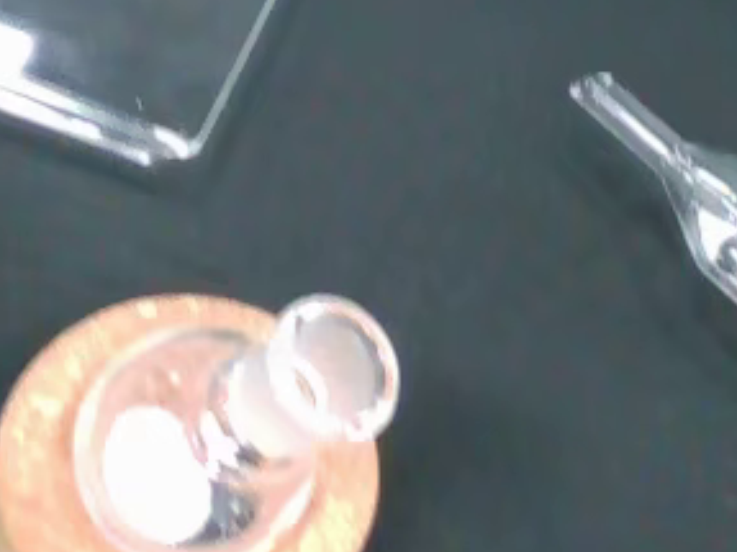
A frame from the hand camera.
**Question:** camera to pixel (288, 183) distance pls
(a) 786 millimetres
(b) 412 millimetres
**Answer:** b

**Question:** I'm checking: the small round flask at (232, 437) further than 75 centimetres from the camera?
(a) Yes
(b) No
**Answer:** b

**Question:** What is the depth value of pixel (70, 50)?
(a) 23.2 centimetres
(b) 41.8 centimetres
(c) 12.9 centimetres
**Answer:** b

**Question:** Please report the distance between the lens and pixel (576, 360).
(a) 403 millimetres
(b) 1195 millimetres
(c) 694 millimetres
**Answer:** a

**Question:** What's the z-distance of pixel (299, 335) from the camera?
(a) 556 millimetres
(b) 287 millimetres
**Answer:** b

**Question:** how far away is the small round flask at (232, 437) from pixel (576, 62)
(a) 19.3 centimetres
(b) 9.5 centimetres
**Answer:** a

